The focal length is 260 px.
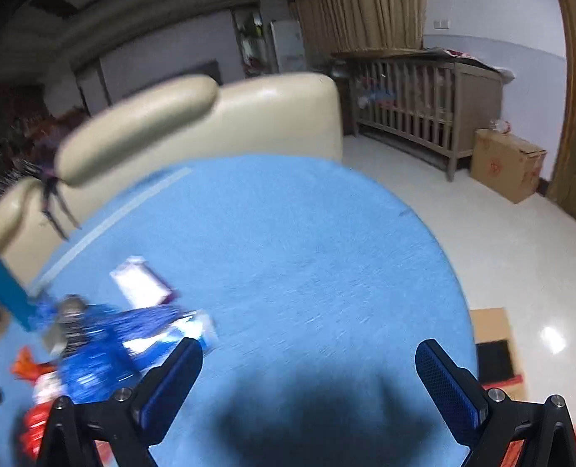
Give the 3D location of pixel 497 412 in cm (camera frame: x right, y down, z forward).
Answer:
(6.2, 5.1, 4.2)

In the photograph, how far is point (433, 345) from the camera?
0.090 meters

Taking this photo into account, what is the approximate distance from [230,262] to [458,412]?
27.7 cm

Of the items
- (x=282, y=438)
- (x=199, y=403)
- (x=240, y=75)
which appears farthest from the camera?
(x=240, y=75)

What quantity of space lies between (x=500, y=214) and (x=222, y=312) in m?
1.612

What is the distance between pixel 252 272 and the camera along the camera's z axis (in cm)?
28.1

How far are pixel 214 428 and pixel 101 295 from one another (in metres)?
0.281

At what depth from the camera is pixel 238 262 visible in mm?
298

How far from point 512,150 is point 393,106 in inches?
39.04

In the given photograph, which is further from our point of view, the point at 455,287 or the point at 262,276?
the point at 262,276

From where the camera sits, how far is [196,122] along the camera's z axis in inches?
24.09

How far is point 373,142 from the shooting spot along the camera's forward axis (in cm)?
224.1

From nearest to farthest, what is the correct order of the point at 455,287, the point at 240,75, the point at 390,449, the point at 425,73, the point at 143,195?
the point at 390,449
the point at 455,287
the point at 143,195
the point at 425,73
the point at 240,75

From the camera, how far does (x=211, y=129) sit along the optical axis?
633 mm

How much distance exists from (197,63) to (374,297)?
15.120 ft

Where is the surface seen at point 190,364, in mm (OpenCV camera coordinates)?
(-41, 52, 90)

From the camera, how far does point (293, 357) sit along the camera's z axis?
0.627 ft

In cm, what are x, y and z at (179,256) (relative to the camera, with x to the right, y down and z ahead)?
(-15.2, 2.9, 33.7)

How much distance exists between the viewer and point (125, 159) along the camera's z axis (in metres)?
0.581

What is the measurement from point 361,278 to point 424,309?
70 mm

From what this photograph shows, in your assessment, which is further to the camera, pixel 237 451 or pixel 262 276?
pixel 262 276

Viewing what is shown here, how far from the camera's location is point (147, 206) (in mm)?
513

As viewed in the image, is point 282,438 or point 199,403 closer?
point 282,438
